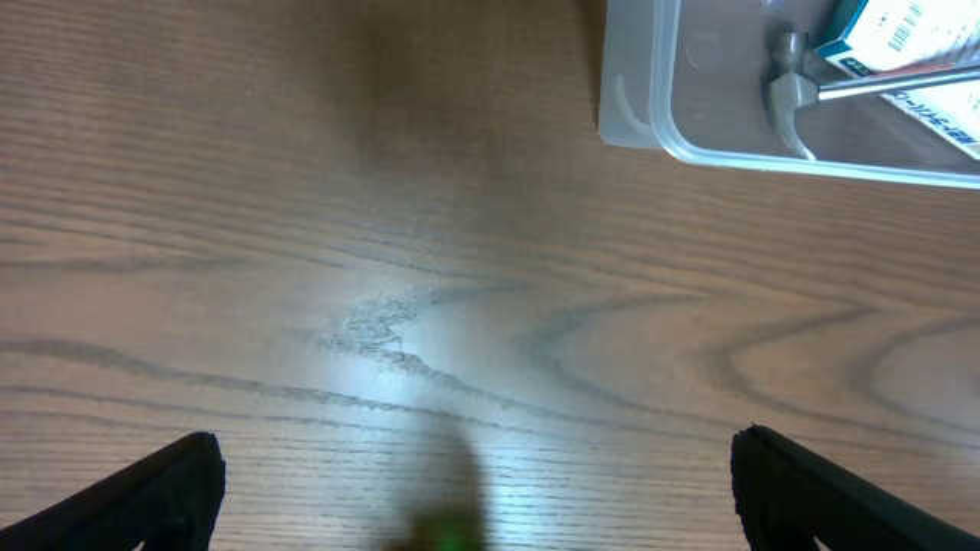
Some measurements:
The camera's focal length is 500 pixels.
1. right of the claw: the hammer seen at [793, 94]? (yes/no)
yes
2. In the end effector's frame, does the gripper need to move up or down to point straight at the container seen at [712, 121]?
In the gripper's frame, the vertical direction toward the container seen at [712, 121] is up.
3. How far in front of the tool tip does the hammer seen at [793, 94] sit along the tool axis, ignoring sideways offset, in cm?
The forward offset of the hammer seen at [793, 94] from the gripper's fingertips along the approach axis is 21.3 centimeters.
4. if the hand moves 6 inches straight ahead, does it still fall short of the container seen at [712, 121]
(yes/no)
yes
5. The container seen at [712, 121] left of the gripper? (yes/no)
no
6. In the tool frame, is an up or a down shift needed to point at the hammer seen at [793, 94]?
In the end effector's frame, pointing straight at the hammer seen at [793, 94] requires the gripper to move up.
